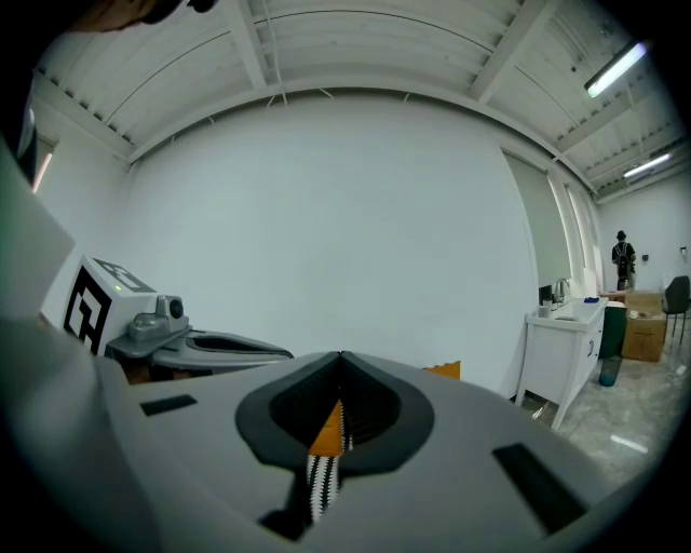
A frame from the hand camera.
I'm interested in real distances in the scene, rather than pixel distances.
The distance from pixel 281,169 to pixel 257,220 is 38.9 cm.
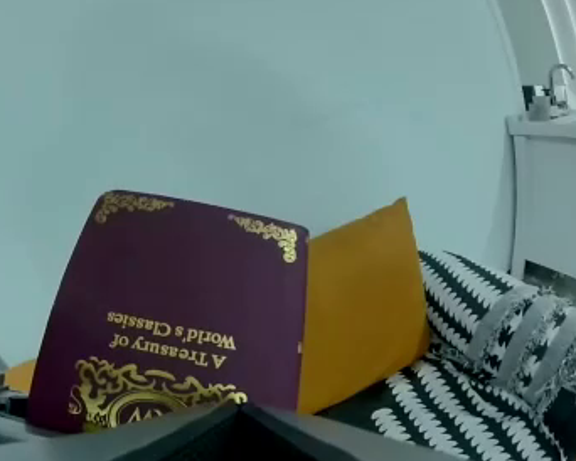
The distance from pixel 389,318 to pixel 342,185 is 35.5 cm.
